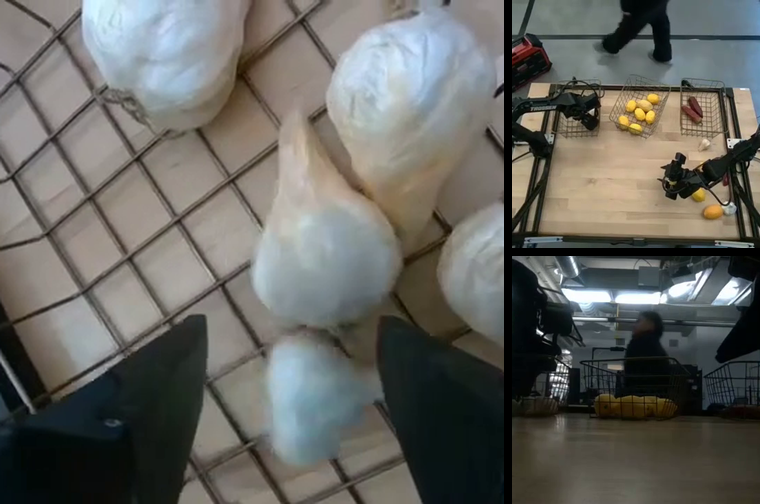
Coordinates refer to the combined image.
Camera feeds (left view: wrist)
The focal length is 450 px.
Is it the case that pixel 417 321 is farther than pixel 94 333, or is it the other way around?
pixel 94 333

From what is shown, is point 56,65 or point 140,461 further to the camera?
point 56,65

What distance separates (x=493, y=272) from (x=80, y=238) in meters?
0.16

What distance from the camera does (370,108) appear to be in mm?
114

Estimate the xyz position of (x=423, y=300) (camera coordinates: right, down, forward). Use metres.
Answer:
(0.058, 0.016, 0.153)

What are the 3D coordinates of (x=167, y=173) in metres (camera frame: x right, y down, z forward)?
(-0.033, -0.031, 0.177)

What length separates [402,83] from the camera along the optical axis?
0.359 feet

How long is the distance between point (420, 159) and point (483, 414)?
0.240 feet

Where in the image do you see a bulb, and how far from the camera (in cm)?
(314, 392), 14.6 cm

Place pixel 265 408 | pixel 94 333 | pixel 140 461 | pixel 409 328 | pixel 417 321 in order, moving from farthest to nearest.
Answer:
pixel 94 333 → pixel 265 408 → pixel 417 321 → pixel 409 328 → pixel 140 461

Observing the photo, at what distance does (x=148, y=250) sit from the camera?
18.4cm

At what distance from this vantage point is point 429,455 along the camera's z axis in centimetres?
8.1

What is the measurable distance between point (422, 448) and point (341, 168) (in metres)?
0.09

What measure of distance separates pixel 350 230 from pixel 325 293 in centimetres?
2.0

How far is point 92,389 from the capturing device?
6.8cm

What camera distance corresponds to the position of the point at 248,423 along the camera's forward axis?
0.584 ft

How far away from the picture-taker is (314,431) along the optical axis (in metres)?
0.15

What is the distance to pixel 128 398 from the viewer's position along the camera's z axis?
0.211ft
